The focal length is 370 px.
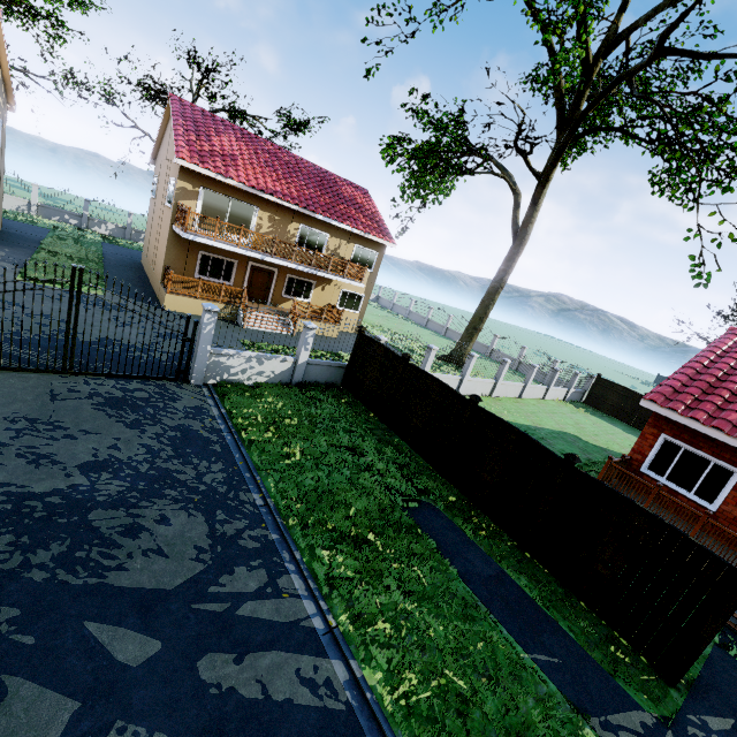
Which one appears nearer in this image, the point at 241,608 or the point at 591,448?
the point at 241,608

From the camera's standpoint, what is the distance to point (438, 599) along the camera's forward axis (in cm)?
650

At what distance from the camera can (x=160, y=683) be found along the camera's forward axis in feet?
14.0

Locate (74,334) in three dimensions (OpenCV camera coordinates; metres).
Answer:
(-7.55, -0.87, 9.45)

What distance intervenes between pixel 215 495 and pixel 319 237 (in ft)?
60.8

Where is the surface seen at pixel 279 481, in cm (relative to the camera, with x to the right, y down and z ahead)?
(-203, 258, 838)

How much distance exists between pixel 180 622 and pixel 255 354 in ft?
27.7

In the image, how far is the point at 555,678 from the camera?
19.1ft

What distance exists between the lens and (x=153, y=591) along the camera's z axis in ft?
17.1

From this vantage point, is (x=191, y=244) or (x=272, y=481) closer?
(x=272, y=481)

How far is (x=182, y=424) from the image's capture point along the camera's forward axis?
30.3 ft

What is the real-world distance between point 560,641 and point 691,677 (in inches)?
99.2

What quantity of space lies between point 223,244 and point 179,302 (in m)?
3.66

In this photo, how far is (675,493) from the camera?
11.4m

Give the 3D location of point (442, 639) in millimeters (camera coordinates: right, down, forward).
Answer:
(1169, 4269, 5801)

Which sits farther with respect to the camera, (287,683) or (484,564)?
(484,564)

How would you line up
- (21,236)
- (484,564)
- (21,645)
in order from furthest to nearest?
1. (21,236)
2. (484,564)
3. (21,645)

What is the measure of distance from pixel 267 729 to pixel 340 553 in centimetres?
278

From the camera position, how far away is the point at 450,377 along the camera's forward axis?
18688 millimetres

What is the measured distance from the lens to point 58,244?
22.7 meters

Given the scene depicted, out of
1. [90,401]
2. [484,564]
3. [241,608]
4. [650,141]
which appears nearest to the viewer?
[241,608]

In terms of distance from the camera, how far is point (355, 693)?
4.85 meters

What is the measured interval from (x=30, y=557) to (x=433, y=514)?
293 inches
